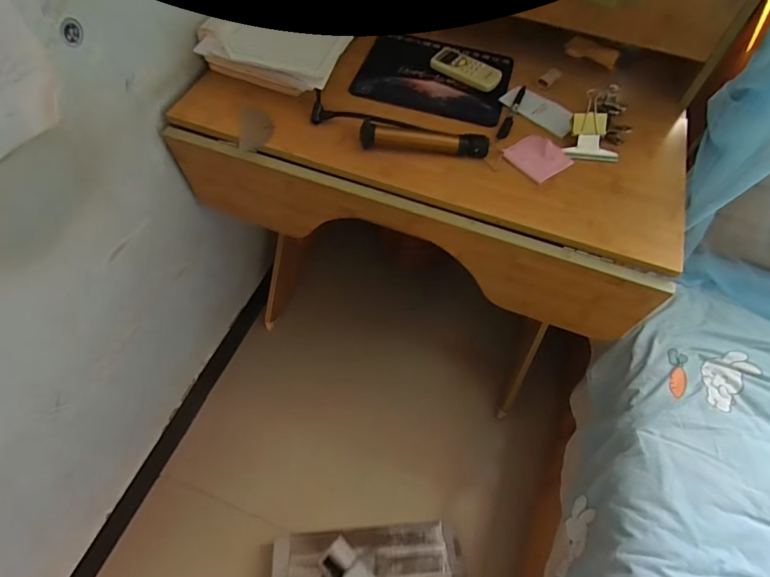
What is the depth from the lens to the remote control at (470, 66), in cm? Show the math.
Edges: (433, 55), (498, 85)
Actual span parallel to the image plane ≈ 12.4 cm
Apparent span = √((498 − 433)² + (85 − 55)²) = 72 px
Focal length ≈ 470 px
Distance from the camera = focal length × actual span ÷ apparent span = 470 × 12.4 ÷ 72 = 80.9 cm
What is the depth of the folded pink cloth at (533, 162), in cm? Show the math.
Edges: (502, 151), (573, 163)
Actual span parallel to the image plane ≈ 11.0 cm
Apparent span = √((573 − 502)² + (163 − 151)²) = 72 px
Distance from the camera = focal length × actual span ÷ apparent span = 470 × 11.0 ÷ 72 = 71.8 cm
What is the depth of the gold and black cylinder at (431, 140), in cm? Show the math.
Edges: (359, 133), (489, 145)
Actual span parallel to the image plane ≈ 19.8 cm
Apparent span = √((489 − 359)² + (145 − 133)²) = 131 px
Distance from the camera = focal length × actual span ÷ apparent span = 470 × 19.8 ÷ 131 = 71.0 cm
